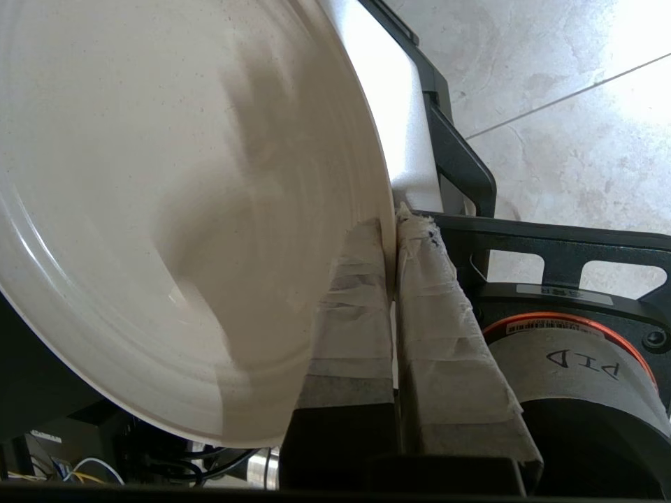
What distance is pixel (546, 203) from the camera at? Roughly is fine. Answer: Around 26 inches.
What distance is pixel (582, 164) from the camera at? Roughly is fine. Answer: Around 24 inches.
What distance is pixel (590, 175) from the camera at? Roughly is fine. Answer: Around 24 inches.
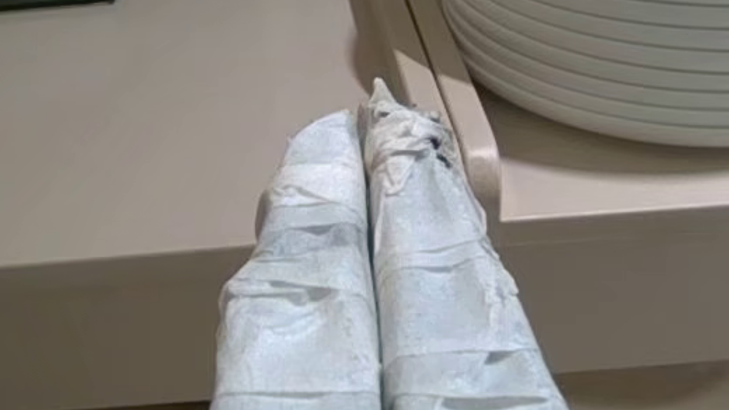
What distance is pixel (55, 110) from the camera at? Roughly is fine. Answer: Around 18 inches.
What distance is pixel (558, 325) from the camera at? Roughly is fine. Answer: Around 16 inches.
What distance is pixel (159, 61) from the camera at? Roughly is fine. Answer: Around 19 inches.
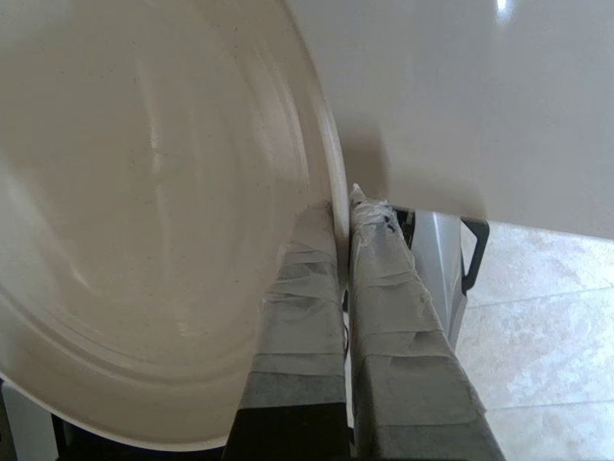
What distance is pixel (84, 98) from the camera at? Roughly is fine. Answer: Around 7 inches.
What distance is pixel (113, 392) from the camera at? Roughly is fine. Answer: Around 8 inches.
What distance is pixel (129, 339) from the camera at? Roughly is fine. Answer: Around 8 inches.
